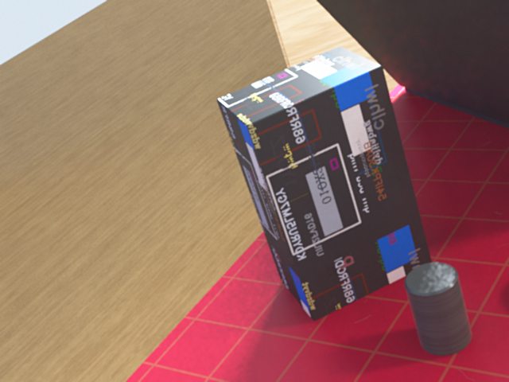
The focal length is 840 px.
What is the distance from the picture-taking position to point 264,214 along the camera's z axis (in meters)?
0.619

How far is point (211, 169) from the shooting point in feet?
9.617

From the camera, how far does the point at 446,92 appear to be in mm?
819

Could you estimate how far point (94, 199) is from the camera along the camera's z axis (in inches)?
118.60

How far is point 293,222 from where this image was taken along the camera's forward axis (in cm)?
58.1

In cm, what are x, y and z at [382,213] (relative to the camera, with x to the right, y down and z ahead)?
(9.3, 1.6, 60.4)

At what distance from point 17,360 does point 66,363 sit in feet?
0.561

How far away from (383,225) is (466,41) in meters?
0.164

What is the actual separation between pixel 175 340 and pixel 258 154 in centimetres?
18.3

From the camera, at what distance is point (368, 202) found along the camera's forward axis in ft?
1.955

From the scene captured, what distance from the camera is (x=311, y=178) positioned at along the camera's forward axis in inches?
22.56

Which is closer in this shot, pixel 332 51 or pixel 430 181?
pixel 332 51

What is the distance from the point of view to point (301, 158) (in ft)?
1.854

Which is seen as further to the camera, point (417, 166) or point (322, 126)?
point (417, 166)

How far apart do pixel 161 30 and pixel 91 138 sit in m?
1.347

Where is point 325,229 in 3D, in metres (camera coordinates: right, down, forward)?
(0.050, 0.027, 0.592)

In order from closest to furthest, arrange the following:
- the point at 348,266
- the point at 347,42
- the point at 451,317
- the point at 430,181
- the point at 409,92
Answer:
the point at 451,317 < the point at 348,266 < the point at 430,181 < the point at 409,92 < the point at 347,42
